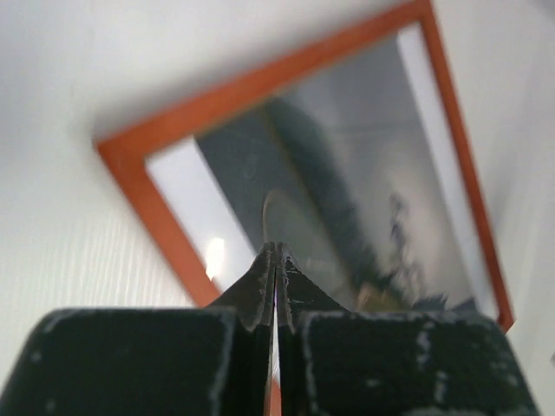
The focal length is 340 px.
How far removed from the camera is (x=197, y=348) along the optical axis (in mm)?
32

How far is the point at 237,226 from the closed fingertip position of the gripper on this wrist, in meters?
0.12

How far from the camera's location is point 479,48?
0.38 metres

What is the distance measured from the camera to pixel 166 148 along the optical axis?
232 millimetres

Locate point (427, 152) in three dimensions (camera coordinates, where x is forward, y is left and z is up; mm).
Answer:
(357, -158, 59)

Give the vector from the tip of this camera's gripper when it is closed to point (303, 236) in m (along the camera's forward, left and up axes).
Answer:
(0.143, -0.024, -0.006)

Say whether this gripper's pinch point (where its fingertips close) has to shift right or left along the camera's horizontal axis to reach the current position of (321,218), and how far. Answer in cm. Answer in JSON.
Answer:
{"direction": "right", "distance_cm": 3.9}

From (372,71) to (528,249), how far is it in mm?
364

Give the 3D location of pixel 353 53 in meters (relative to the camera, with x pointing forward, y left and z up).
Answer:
(0.301, -0.067, 0.139)

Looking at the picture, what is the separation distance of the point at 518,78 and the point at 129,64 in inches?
17.91

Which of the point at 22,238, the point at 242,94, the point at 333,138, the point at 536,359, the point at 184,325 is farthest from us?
the point at 536,359

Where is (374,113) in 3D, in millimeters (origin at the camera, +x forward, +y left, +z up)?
(317, -90, 90)

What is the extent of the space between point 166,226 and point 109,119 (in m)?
0.08

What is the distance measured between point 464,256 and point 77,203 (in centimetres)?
40.4

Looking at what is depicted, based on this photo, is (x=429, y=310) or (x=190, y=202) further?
(x=429, y=310)

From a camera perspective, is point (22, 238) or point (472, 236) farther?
point (472, 236)

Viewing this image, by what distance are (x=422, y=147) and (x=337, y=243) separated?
14.2cm

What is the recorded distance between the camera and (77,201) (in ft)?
0.70

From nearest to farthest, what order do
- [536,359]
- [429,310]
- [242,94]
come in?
[242,94] < [429,310] < [536,359]

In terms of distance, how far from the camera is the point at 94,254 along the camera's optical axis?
0.728 feet

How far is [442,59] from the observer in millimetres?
352

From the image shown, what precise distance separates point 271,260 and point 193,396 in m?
0.09

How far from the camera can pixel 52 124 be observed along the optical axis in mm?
205

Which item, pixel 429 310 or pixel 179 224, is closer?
pixel 179 224

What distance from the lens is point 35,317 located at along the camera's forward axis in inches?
8.28

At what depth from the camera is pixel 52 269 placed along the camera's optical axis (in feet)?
0.70

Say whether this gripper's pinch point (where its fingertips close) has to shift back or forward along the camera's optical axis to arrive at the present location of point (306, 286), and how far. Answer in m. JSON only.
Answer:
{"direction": "back", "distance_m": 0.054}
